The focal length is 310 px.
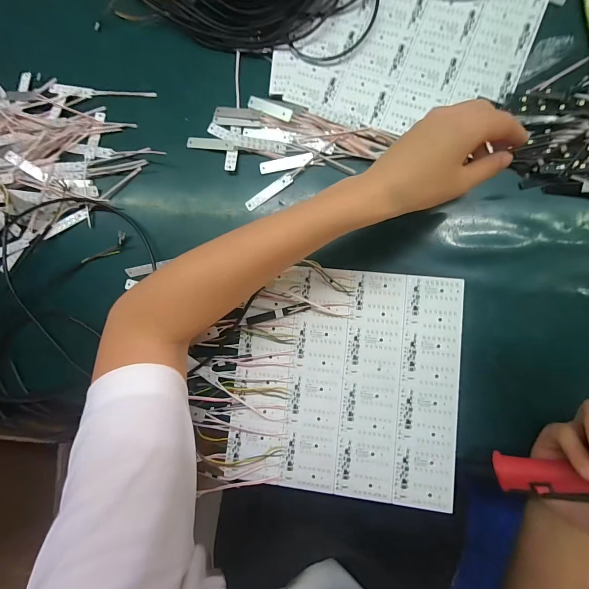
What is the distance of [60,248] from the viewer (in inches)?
14.34

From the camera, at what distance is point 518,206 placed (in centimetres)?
32.0

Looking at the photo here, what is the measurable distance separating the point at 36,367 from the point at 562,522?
56.0 centimetres

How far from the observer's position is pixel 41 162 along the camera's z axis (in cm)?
37.7

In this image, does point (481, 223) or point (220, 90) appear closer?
point (481, 223)

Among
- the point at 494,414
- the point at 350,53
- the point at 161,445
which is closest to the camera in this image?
the point at 161,445

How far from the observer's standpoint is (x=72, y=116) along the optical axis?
0.38m

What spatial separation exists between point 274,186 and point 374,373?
0.755ft

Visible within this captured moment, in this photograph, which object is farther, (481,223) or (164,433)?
(481,223)

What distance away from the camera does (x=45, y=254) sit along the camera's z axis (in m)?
0.36

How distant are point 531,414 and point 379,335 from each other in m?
0.17

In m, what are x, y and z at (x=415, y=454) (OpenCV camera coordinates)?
(0.120, 0.159, 0.307)

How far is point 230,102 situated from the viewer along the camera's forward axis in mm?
359

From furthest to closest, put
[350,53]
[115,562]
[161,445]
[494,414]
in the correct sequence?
[350,53]
[494,414]
[161,445]
[115,562]

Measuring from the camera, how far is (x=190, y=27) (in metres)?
0.37

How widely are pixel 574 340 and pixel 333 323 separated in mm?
231

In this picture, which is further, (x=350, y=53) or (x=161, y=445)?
(x=350, y=53)

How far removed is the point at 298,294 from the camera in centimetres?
33.4

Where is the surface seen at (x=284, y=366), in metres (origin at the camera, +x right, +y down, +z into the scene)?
(-0.010, 0.077, 0.329)

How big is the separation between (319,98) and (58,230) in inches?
13.34

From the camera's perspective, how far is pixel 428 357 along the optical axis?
315 mm

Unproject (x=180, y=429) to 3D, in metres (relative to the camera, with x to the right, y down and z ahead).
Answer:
(-0.080, 0.094, 0.216)

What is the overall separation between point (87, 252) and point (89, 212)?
50mm
